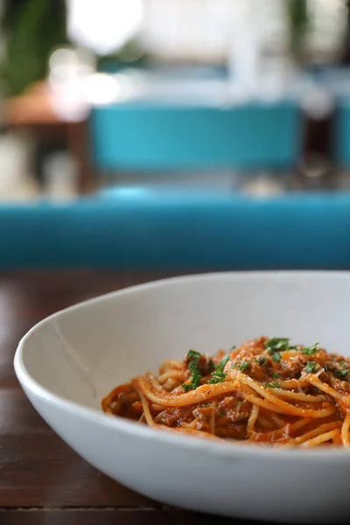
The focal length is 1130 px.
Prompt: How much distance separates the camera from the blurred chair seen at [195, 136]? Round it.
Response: Approximately 2.39 m.

